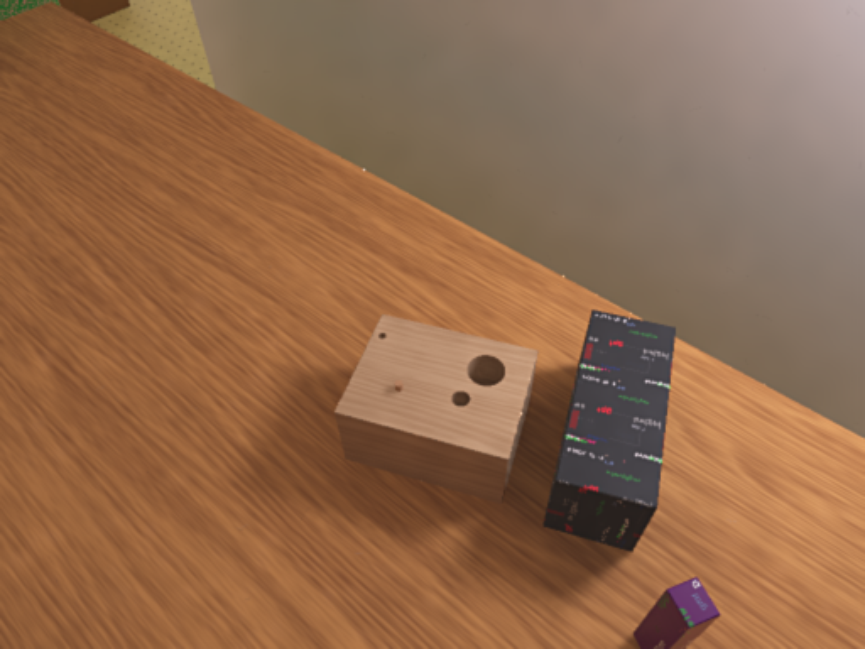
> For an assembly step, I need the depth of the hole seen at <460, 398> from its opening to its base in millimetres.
18 millimeters.
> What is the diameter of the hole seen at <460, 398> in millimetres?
15 millimeters.
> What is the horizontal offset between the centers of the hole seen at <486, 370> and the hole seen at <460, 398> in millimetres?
35 millimeters.
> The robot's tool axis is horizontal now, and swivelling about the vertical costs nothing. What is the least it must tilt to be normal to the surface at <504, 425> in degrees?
90 degrees.
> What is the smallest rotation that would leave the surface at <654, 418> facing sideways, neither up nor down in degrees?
90 degrees.
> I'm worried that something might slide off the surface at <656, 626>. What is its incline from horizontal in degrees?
90 degrees.
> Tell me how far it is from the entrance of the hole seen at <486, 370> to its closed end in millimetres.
34 millimeters.
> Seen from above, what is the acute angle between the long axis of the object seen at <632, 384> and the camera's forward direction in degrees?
19 degrees.
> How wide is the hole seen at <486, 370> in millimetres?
32 millimeters.
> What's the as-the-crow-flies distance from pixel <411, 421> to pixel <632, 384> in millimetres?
178 millimeters.
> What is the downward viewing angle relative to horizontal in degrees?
50 degrees.
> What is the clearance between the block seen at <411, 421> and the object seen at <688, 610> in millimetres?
134 millimeters.
